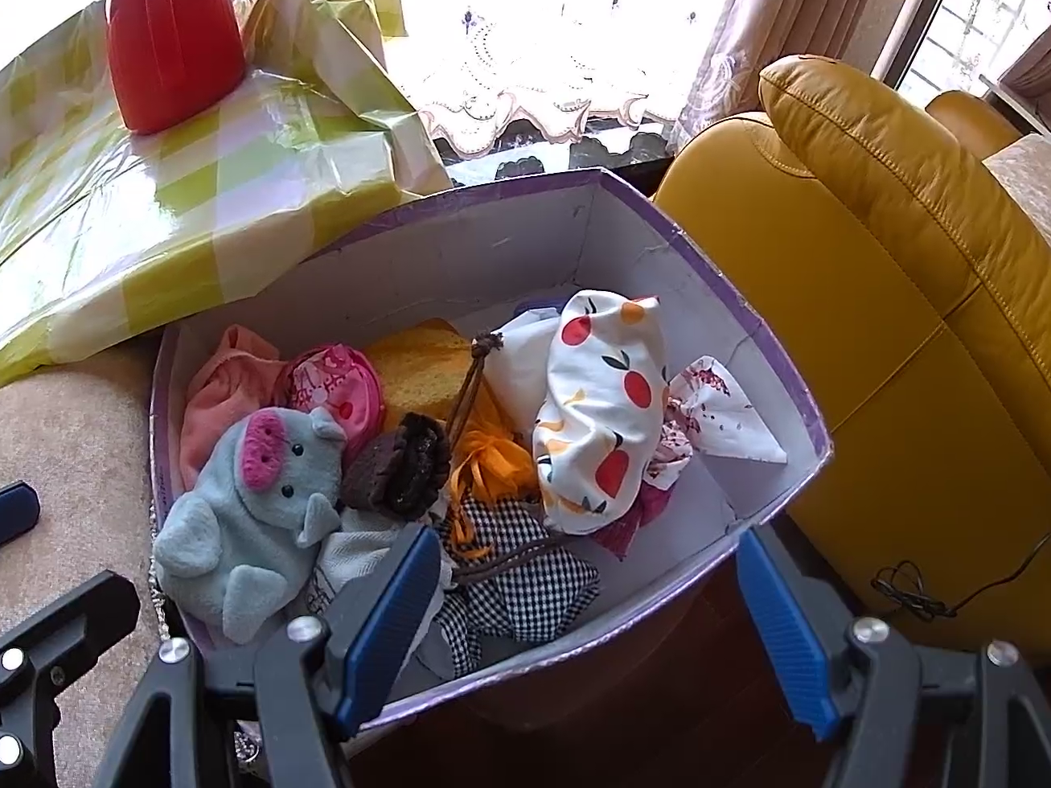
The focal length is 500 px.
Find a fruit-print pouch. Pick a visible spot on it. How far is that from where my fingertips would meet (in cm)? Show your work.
Where the fingertips would meet: pixel (594, 537), depth: about 12.9 cm
Fruit-print pouch: pixel (597, 428), depth: about 19.2 cm
Ahead = object depth - fingertip depth = 19.2 - 12.9 = 6.3 cm
Right of the fingertips: about 0.2 cm
Down from the fingertips: about -2.6 cm
Straight-line distance = sqrt(ahead^2 + right^2 + down^2) = sqrt(6.3^2 + 0.2^2 + (-2.6)^2) = 6.8 cm
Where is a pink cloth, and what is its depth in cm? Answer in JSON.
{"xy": [236, 382], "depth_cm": 21.1}
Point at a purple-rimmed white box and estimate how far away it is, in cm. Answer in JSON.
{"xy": [463, 255], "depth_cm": 31.8}
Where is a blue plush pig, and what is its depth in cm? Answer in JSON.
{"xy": [236, 548], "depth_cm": 16.6}
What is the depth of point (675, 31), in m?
0.928
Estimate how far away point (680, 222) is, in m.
0.602
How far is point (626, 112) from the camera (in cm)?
111.1
